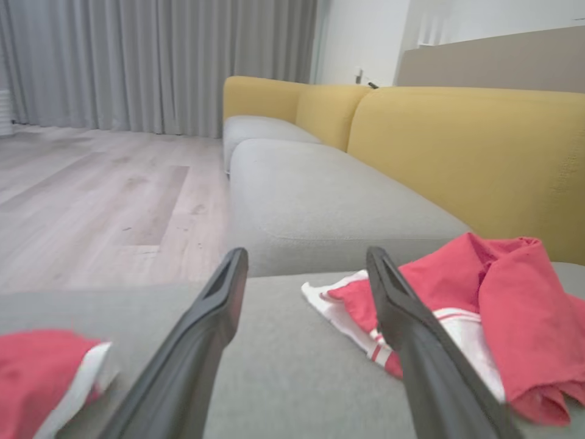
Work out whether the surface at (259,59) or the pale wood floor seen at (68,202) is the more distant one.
the surface at (259,59)
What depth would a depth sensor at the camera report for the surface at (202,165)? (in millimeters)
2262 mm
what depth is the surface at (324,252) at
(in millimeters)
569 mm
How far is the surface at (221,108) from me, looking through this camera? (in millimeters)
3350 mm
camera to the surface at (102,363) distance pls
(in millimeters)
177 mm
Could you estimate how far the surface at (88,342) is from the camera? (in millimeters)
194 mm
